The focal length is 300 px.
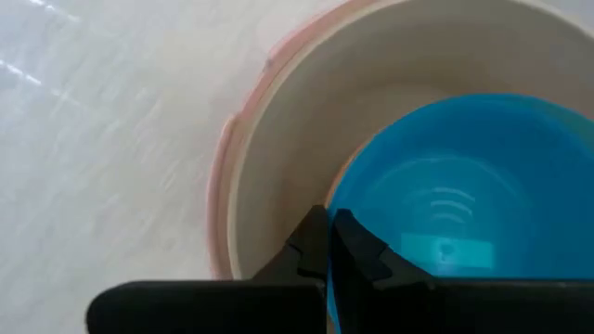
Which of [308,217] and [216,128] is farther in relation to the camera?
[216,128]

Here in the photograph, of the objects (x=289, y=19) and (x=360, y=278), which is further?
(x=289, y=19)

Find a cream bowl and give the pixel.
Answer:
(306,111)

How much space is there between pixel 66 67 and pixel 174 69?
0.204ft

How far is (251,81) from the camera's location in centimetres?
20.0

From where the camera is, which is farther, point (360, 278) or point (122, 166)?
point (122, 166)

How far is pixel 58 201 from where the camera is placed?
0.572ft

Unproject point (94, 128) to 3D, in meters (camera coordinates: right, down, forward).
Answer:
(-0.123, -0.024, 0.181)

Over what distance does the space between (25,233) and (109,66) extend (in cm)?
10.9

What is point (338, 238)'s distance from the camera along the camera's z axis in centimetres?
8.1

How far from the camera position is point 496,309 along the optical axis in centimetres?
3.5

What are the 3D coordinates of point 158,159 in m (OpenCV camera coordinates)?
(-0.086, -0.006, 0.186)

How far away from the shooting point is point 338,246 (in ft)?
0.267

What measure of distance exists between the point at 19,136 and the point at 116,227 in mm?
76

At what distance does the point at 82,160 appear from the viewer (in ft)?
0.584

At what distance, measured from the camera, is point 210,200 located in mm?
186

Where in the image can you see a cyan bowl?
[455, 204]

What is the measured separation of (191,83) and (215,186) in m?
0.068

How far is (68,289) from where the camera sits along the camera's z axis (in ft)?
0.565
